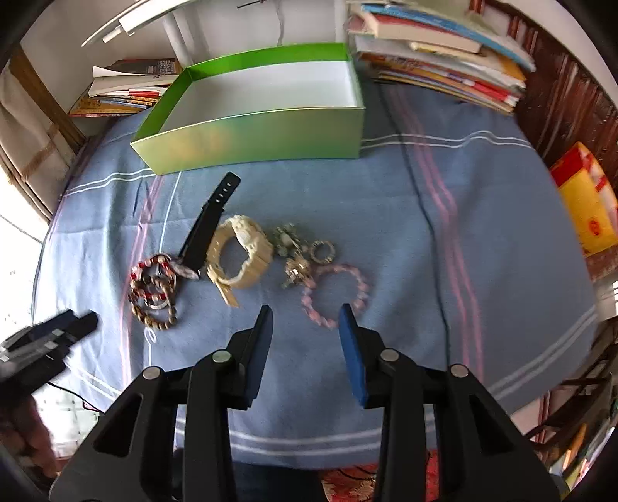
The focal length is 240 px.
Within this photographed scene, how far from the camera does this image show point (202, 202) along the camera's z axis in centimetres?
25.4

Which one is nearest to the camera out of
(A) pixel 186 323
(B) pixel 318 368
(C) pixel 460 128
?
(B) pixel 318 368

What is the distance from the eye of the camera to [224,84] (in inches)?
12.84

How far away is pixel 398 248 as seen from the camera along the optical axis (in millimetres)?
212

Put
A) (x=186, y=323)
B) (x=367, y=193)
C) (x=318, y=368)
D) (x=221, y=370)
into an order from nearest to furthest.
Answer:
(x=221, y=370), (x=318, y=368), (x=186, y=323), (x=367, y=193)

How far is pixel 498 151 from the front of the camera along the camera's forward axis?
242 millimetres

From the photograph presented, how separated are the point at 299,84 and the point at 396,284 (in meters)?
0.344

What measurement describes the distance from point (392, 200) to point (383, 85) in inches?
8.69

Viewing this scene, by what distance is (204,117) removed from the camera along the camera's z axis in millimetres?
314

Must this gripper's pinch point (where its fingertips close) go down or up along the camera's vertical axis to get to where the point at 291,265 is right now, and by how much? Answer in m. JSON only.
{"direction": "up", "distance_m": 0.024}

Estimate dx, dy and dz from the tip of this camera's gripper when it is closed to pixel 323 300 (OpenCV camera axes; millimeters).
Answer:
(14, 6, 72)

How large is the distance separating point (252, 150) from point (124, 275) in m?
0.218

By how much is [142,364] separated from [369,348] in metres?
0.241

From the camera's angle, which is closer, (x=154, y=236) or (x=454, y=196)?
(x=454, y=196)

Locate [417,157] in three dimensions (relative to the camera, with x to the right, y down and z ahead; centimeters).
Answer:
(13.5, -11.4, 25.1)

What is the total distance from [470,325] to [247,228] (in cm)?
21.9

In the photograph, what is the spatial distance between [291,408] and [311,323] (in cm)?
7.8

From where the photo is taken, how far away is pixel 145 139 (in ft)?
0.687

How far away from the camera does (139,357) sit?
0.190 m

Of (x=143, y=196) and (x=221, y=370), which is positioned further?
(x=143, y=196)

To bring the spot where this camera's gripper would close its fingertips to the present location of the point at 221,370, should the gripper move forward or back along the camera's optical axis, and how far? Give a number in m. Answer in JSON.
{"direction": "back", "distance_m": 0.061}

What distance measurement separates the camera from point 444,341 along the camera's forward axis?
0.174 m

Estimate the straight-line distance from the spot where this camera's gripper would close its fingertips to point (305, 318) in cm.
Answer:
7.1

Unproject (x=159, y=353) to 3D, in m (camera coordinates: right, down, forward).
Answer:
(-0.149, 0.105, 0.192)

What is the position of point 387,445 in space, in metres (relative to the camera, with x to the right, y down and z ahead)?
(0.019, 0.047, 0.040)

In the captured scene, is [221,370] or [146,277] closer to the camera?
[221,370]

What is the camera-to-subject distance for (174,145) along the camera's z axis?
0.743 feet
